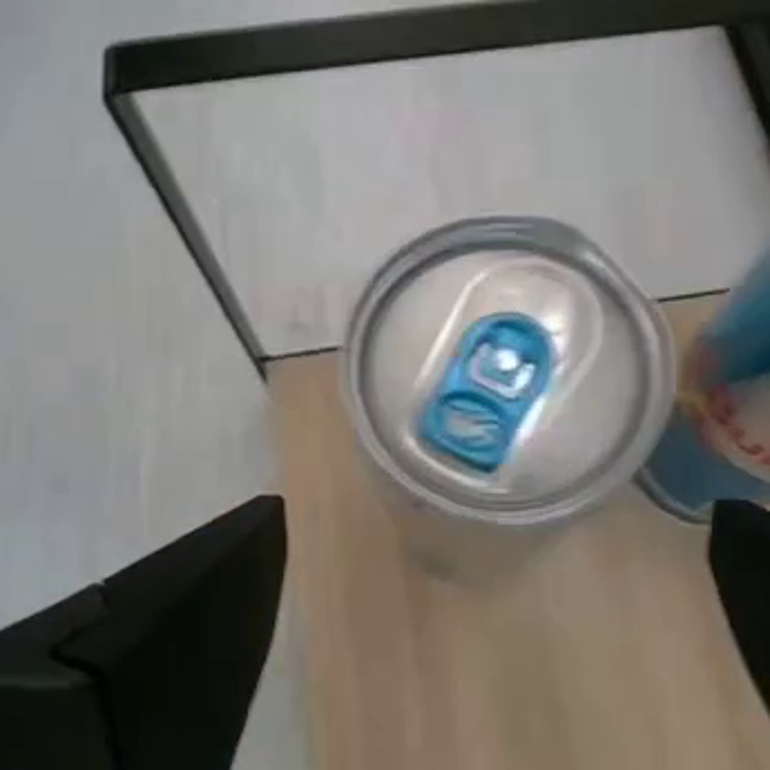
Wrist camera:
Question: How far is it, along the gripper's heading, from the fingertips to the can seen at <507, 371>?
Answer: 0.4 inches.

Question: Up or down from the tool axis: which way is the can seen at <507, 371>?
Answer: Up.

